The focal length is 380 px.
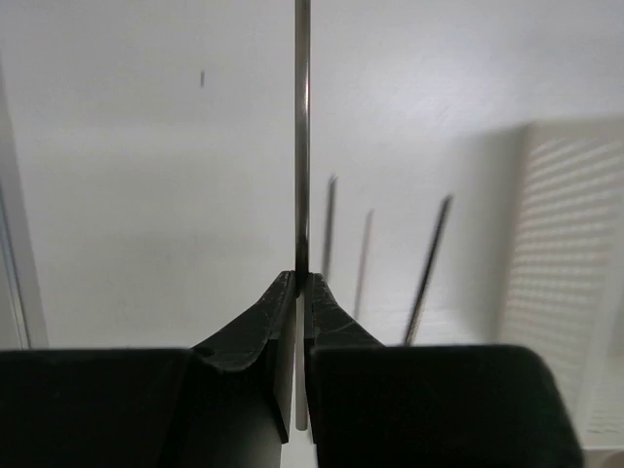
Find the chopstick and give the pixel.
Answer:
[303,146]

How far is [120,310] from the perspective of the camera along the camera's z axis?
304 mm

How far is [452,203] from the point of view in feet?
0.96

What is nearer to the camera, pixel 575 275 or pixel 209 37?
pixel 575 275

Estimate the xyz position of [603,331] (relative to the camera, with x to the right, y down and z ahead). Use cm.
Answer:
(25.0, 7.9, 32.7)

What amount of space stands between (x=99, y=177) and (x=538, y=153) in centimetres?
31.8

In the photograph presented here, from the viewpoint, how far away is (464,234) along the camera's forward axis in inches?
11.85

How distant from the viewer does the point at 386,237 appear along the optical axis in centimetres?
29.9

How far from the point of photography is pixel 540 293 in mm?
266

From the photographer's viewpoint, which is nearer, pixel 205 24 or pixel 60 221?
pixel 205 24

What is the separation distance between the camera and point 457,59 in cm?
26.8

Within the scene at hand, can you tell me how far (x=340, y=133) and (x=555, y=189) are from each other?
0.495 ft

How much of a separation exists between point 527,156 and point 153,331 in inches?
12.68

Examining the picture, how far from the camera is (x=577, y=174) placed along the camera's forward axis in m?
0.23

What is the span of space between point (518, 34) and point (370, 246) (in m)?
0.18

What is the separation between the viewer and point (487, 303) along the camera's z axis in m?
0.32

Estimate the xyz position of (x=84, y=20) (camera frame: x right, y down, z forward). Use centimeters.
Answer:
(-15.4, -14.6, 25.2)
